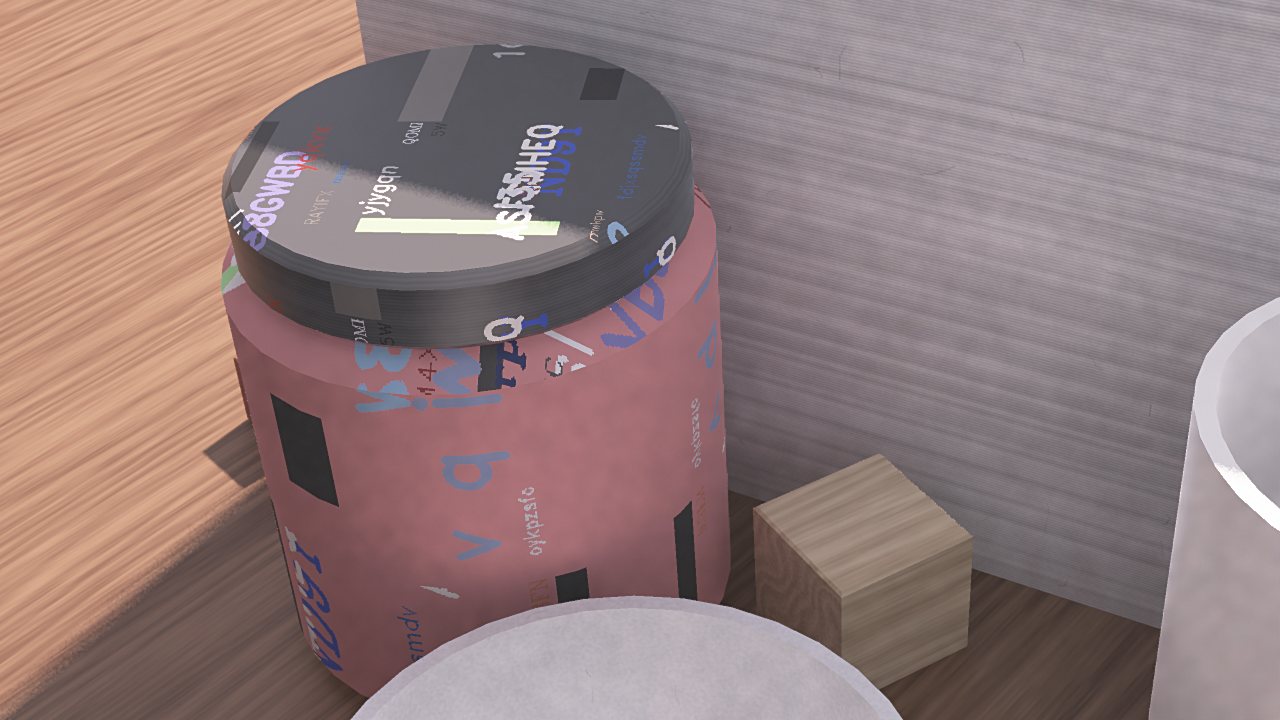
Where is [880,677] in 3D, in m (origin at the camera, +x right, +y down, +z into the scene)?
(0.045, 0.060, 0.355)

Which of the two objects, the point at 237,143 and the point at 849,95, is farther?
the point at 237,143

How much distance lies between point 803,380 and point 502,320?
9.6cm

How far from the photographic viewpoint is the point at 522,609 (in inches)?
13.08

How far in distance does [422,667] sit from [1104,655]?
0.441 feet

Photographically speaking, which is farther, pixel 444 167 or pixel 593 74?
pixel 593 74

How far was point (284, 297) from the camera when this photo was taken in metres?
0.309

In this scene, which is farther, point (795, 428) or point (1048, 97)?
point (795, 428)

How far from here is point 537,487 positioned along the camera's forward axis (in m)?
0.317

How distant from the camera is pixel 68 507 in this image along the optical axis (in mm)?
417

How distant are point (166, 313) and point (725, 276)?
171 millimetres

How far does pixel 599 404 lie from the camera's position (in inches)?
12.32

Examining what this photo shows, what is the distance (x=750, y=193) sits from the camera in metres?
0.359

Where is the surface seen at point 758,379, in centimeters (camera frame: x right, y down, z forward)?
(2.4, 0.4, 38.5)

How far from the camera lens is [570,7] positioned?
0.356 m

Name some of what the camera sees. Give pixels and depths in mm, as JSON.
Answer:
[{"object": "jar", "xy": [478, 346], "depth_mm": 305}]

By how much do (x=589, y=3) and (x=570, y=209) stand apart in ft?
0.202

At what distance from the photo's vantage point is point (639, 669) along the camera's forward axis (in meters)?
0.326
